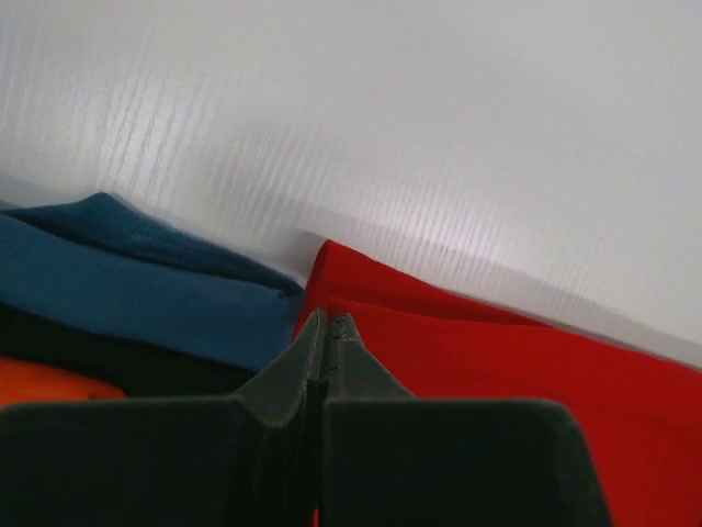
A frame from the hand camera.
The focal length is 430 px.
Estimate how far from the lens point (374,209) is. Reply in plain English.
From the lens, point (374,209) is about 21.0 cm away.
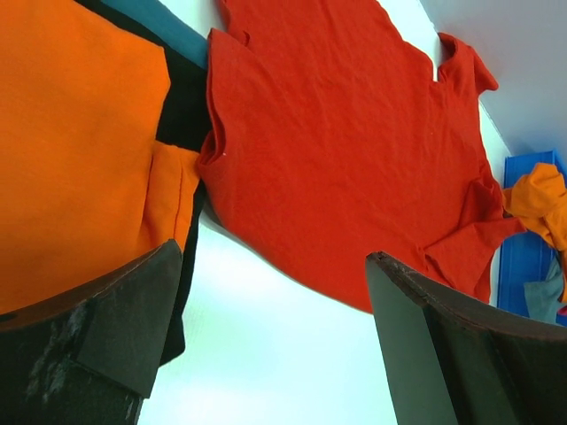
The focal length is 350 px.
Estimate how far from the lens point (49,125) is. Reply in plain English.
From the lens, point (49,125) is about 15.3 cm away.
